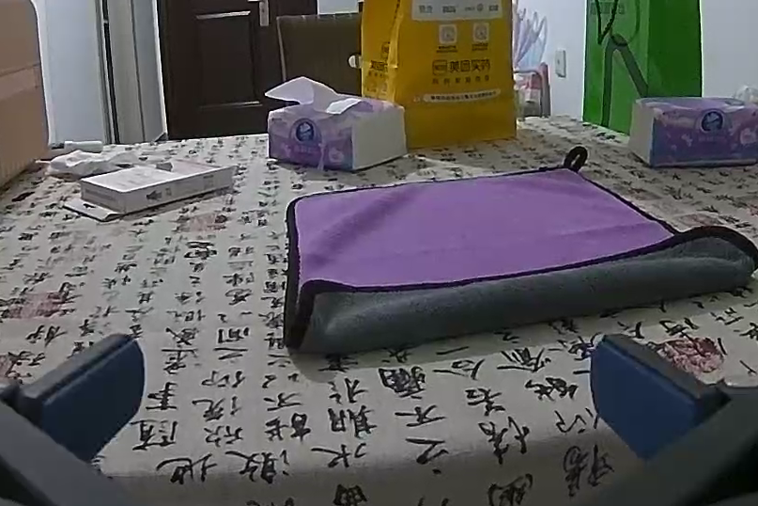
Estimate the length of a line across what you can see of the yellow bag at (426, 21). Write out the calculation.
Physical span ≈ 18.9 cm
Edges: (362, 23), (510, 19)
Span in pixels = √((510 - 362)² + (23 - 19)²) = 148 px
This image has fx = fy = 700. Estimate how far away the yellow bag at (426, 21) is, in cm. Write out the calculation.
Depth = focal length · physical span / span in pixels = 700 · 18.9 / 148 = 89.4 cm
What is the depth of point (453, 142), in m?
0.866
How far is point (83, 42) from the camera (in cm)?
332.7
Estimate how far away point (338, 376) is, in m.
0.330
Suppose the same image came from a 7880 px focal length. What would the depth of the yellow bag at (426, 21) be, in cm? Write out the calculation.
Depth = focal length · physical span / span in pixels = 7880 · 18.9 / 148 = 1006.3 cm
